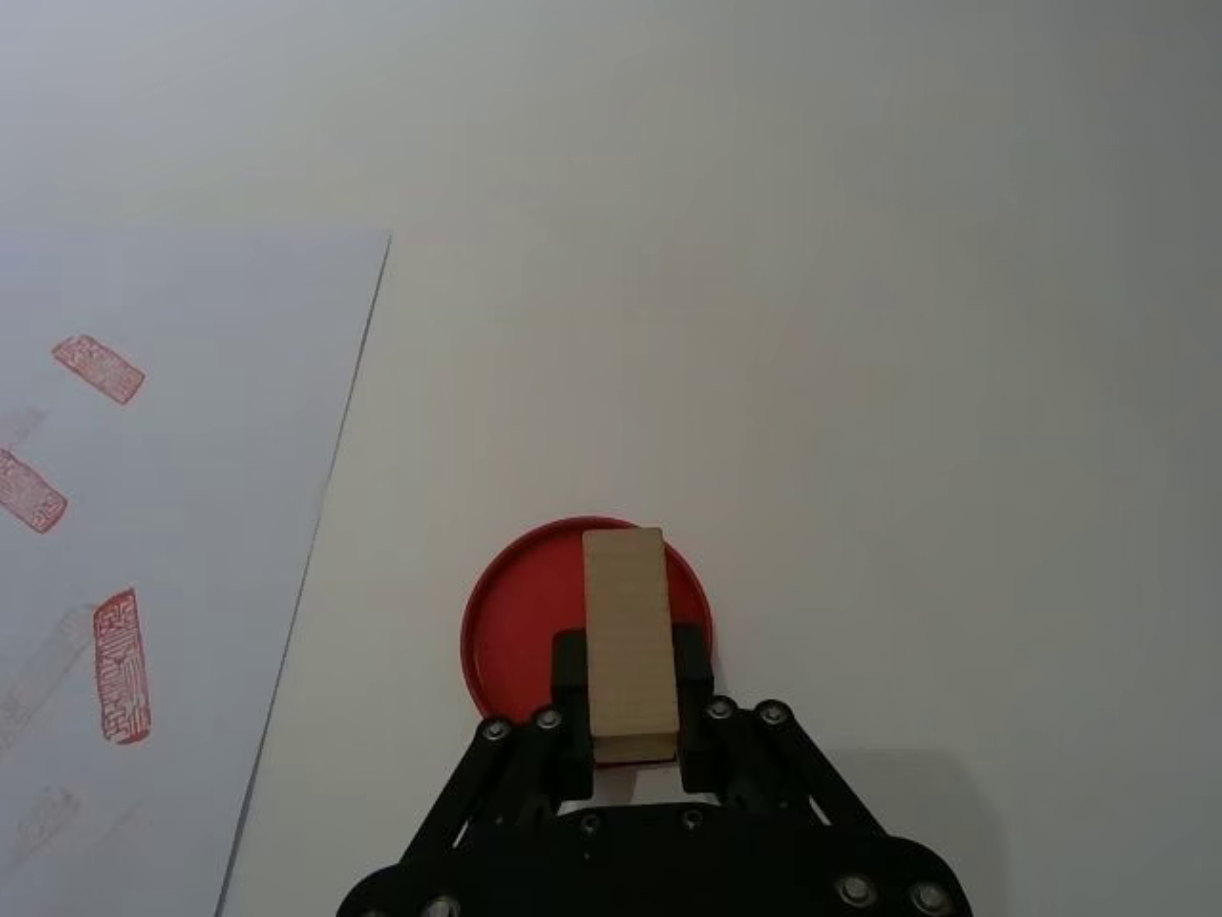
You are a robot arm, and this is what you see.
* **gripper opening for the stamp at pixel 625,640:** 0.018 m
